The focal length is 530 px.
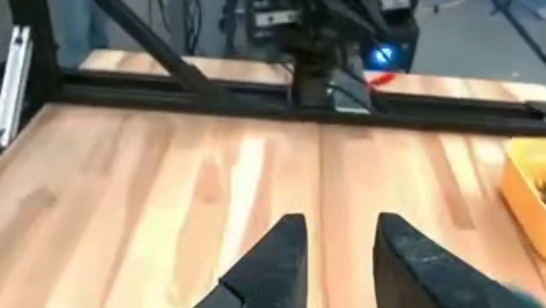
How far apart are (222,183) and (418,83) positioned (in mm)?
419

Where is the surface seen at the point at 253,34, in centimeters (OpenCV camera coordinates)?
(-1.7, -11.0, 49.3)

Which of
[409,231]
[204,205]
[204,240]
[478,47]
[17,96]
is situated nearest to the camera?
[409,231]

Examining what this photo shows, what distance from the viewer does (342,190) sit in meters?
0.60

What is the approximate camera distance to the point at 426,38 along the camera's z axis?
335.2 centimetres

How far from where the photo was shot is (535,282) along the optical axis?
19.14 inches

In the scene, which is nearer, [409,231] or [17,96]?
[409,231]

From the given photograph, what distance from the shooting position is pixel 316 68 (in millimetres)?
682

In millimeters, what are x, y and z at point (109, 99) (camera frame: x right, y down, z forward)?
(-221, -74, 731)

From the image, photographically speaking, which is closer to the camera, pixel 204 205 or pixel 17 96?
pixel 204 205

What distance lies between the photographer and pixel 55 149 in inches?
25.04

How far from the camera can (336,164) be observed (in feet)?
2.10

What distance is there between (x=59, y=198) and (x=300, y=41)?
0.975 ft

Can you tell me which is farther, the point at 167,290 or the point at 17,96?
the point at 17,96

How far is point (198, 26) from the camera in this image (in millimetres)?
1872

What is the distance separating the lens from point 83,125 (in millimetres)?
686

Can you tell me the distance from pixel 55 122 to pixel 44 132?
2.5cm

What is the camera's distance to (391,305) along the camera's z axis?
92 millimetres

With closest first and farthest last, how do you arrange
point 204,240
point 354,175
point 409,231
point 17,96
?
1. point 409,231
2. point 204,240
3. point 354,175
4. point 17,96

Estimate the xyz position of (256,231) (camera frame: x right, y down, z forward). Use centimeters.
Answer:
(-1.6, 7.7, 53.2)

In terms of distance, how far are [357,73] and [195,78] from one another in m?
0.24

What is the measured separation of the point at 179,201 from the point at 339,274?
19.0 cm

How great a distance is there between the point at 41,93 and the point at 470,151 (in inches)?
22.66
